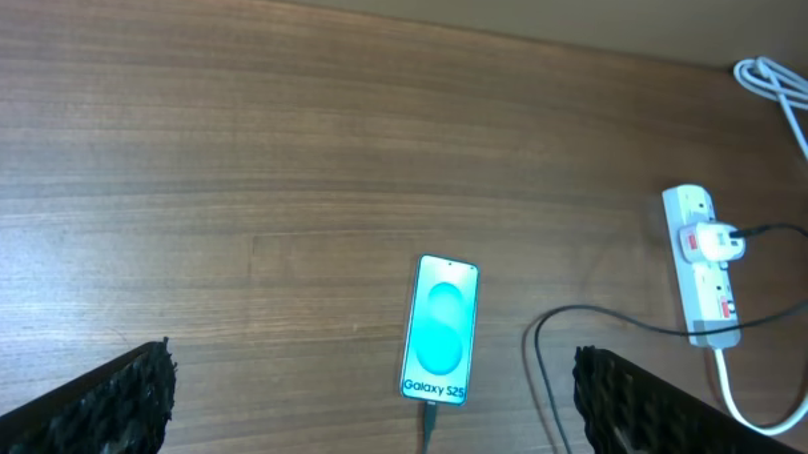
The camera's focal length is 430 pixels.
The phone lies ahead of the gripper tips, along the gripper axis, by 11.3 inches.
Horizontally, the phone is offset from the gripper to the right.
